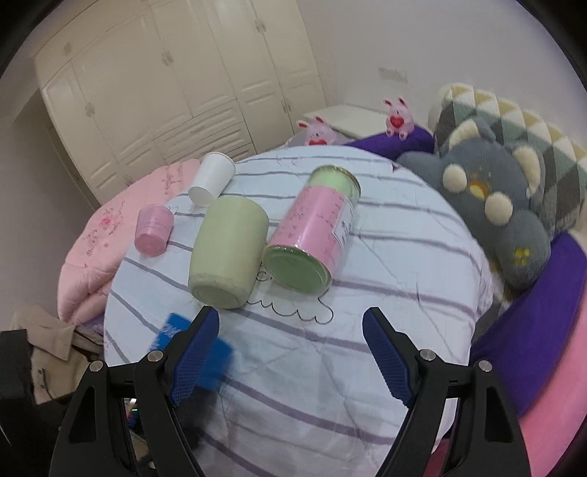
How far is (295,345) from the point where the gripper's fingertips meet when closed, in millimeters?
69

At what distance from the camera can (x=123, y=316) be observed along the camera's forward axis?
0.837ft

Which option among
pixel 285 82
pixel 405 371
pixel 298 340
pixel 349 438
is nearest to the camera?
pixel 405 371

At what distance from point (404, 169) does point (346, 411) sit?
345 mm

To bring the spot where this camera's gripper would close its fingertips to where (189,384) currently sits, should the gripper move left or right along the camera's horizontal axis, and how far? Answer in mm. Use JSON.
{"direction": "left", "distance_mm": 41}

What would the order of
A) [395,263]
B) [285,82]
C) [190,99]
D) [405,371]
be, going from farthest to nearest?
[285,82] → [190,99] → [395,263] → [405,371]

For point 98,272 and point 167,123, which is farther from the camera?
point 167,123

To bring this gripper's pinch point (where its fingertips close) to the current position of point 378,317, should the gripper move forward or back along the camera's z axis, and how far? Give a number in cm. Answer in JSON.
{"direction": "back", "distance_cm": 2.8}

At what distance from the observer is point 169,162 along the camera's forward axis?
165.8 centimetres

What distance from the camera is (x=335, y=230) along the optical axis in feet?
0.643

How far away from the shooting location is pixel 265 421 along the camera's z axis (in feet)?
0.453

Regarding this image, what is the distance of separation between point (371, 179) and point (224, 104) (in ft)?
5.809

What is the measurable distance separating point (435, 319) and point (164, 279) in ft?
1.075

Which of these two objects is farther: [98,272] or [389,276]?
[98,272]

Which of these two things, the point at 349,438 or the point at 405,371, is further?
the point at 349,438

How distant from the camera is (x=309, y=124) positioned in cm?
62.3

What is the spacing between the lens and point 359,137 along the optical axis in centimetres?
102.8

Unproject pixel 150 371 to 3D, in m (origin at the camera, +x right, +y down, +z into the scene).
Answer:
(-0.050, 0.043, 0.062)

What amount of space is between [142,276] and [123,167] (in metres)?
1.878

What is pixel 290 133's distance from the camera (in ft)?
6.238

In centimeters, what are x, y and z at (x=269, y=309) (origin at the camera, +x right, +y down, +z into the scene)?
(-2.0, 5.5, 21.4)

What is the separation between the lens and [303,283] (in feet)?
0.666

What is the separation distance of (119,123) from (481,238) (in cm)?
234.4

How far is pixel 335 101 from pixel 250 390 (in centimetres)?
210.4

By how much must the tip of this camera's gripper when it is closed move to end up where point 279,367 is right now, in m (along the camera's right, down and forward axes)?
(-0.010, 0.060, 0.042)

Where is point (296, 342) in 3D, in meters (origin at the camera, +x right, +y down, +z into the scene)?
(0.006, 0.078, 0.184)

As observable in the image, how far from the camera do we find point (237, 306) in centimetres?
21.4
